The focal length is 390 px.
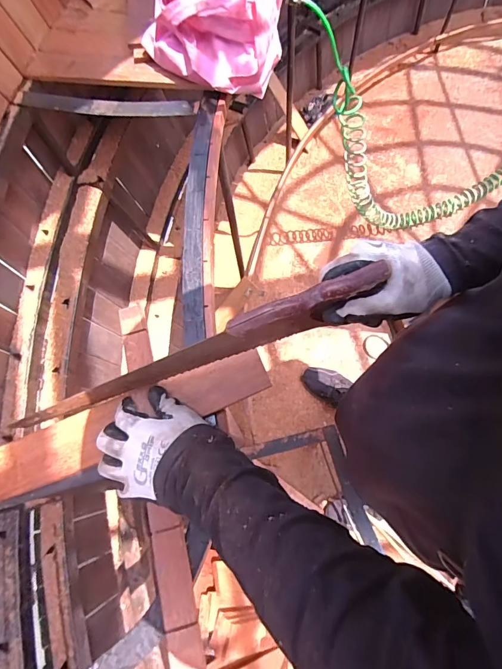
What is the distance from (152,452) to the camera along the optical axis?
0.413 m

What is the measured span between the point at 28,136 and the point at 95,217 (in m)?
0.210

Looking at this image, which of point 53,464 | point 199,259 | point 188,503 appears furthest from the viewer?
point 199,259

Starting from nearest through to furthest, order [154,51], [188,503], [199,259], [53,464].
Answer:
[188,503]
[53,464]
[199,259]
[154,51]

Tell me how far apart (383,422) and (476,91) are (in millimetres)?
2037

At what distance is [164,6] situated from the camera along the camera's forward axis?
570mm

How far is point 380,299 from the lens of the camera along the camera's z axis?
35.1cm

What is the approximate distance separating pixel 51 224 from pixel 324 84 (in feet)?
4.850

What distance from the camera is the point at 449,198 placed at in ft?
4.839

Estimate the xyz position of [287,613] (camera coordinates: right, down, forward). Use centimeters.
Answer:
(2.7, 19.9, 30.8)

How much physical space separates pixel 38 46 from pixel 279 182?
0.948 m

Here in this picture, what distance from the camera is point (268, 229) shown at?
1.475 metres

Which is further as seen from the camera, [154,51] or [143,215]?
[143,215]

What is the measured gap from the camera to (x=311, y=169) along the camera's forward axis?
1.575 meters

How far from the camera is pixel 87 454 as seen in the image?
1.600ft

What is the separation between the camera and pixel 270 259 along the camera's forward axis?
4.755 ft

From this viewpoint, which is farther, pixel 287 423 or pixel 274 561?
pixel 287 423

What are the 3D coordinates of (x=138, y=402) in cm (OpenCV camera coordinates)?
(-13.3, 7.7, 48.6)

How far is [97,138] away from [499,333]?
38.59 inches

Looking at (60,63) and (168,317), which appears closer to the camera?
(60,63)

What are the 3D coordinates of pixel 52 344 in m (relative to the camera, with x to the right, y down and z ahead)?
(-0.391, 0.013, 0.804)

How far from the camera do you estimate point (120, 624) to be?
0.808 meters

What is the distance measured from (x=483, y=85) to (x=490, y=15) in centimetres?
56.5
